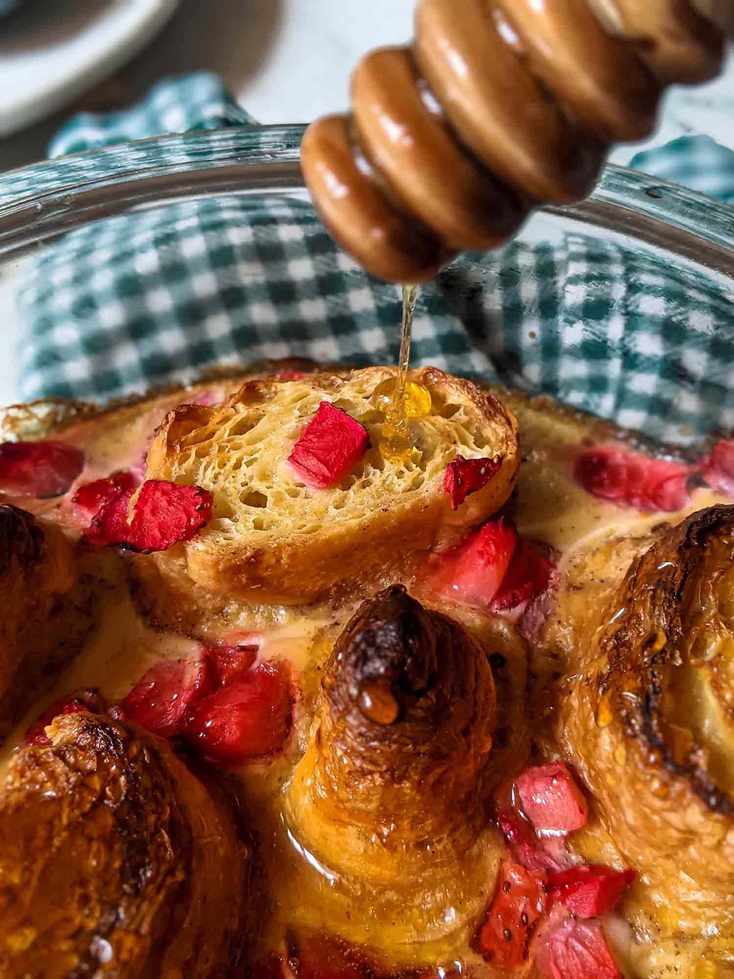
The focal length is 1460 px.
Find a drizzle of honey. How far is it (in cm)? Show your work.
Location: (402, 395)
Endpoints: (398, 464), (410, 286)
Size in pixels = sqrt((410 - 398)^2 + (464 - 286)^2) = 178 px
Physical size ≈ 2.9 cm
Distance = focal length * physical size / size in pixels = 1460 * 2.9 / 178 = 23.8 cm
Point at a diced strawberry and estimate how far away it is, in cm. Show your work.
Location: (151, 517)
Endpoints: (86, 533), (211, 501)
Size in pixels = sqrt((211 - 86)^2 + (533 - 501)^2) = 129 px
Physical size ≈ 2.1 cm
Distance = focal length * physical size / size in pixels = 1460 * 2.1 / 129 = 23.8 cm
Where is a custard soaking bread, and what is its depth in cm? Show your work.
Location: (339, 514)
Endpoints: (154, 558), (516, 446)
Size in pixels = sqrt((516 - 154)^2 + (558 - 446)^2) = 379 px
Physical size ≈ 6.1 cm
Distance = focal length * physical size / size in pixels = 1460 * 6.1 / 379 = 23.5 cm
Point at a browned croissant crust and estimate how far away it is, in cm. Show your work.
Location: (400, 761)
Endpoints: (400, 585), (400, 941)
Size in pixels = 941 - 585 = 356 px
Physical size ≈ 4.9 cm
Distance = focal length * physical size / size in pixels = 1460 * 4.9 / 356 = 20.1 cm
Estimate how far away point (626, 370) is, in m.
0.275
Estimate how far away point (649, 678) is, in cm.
20.1
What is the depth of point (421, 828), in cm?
20.5
